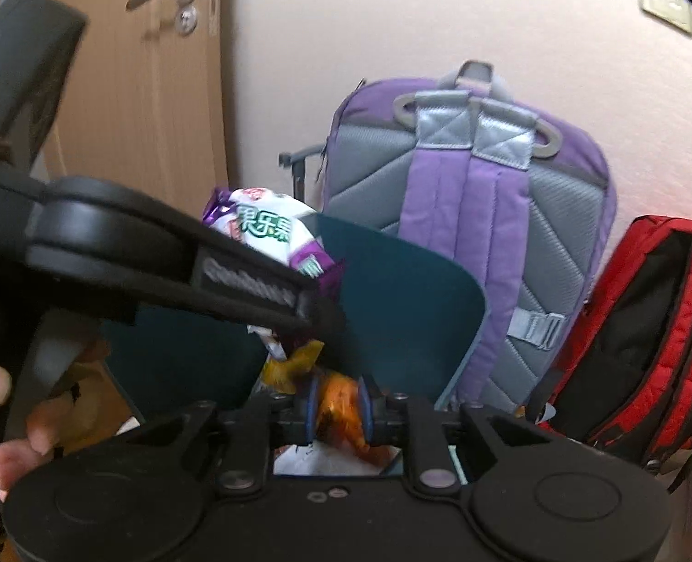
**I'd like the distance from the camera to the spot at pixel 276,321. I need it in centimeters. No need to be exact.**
Roughly 9 cm from the viewpoint.

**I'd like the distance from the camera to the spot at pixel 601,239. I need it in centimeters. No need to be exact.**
Roughly 25 cm from the viewpoint.

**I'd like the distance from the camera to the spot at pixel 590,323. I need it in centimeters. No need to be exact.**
Roughly 35 cm from the viewpoint.

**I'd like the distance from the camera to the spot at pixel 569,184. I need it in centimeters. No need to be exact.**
Roughly 23 cm from the viewpoint.

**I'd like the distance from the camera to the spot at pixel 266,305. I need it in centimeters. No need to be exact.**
Roughly 8 cm from the viewpoint.

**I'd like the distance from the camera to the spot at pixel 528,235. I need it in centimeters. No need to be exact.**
Roughly 27 cm from the viewpoint.

